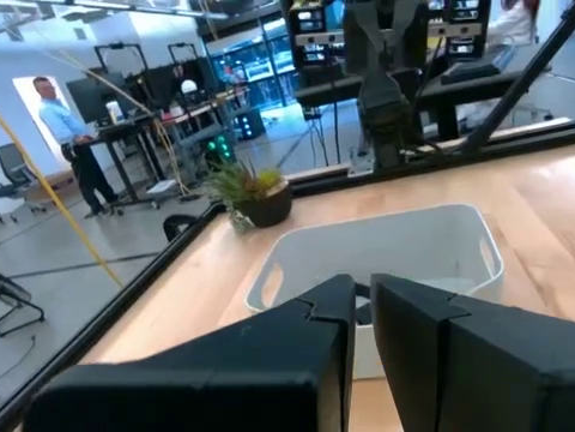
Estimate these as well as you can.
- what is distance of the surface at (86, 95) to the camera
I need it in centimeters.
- 409.2 cm
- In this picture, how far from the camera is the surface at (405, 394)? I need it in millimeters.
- 74 mm
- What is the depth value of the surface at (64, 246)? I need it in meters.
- 4.104 m
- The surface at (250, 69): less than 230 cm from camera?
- no
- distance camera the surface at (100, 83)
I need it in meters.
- 4.190 m
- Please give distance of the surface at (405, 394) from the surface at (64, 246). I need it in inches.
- 182.4 in
